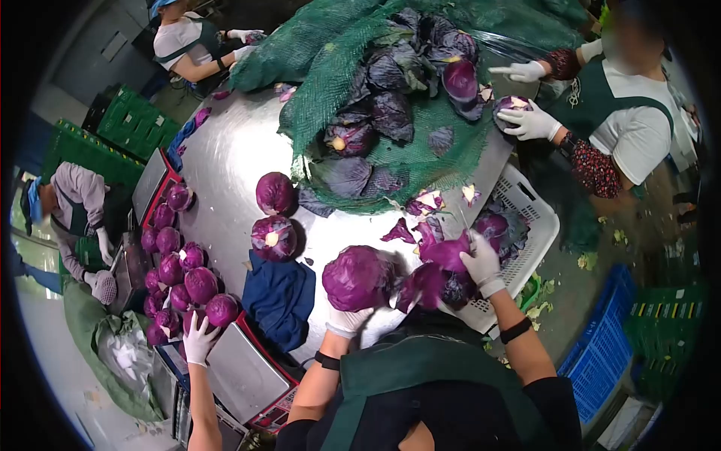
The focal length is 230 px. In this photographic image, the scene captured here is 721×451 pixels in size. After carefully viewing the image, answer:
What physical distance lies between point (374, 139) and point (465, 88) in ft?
1.07

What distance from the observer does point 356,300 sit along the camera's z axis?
0.38m

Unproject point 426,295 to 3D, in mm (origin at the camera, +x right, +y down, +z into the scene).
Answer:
(150, 174, 516)

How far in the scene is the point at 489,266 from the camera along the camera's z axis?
414mm

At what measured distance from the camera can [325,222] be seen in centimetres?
60.1

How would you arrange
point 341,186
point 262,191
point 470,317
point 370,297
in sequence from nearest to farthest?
point 370,297 < point 262,191 < point 341,186 < point 470,317

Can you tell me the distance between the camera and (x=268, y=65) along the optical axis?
627 millimetres

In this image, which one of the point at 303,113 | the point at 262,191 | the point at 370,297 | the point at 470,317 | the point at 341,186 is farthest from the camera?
the point at 470,317

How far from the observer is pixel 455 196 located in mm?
563

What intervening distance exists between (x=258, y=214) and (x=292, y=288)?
9.58 inches

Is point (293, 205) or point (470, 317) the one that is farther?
point (470, 317)

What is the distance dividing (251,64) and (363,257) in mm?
851

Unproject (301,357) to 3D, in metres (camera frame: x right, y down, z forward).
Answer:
(-0.168, 0.364, 0.530)

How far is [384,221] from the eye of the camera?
574 millimetres

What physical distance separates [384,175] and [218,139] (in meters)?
0.68

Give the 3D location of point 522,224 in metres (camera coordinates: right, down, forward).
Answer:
(0.637, 0.008, 0.765)

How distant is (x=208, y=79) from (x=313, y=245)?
3.296 feet

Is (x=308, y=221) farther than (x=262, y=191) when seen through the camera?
Yes

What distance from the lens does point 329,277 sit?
390 millimetres

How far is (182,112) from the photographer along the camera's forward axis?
1728 millimetres

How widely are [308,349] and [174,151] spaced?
3.385 ft

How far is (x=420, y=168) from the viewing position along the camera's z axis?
547 mm
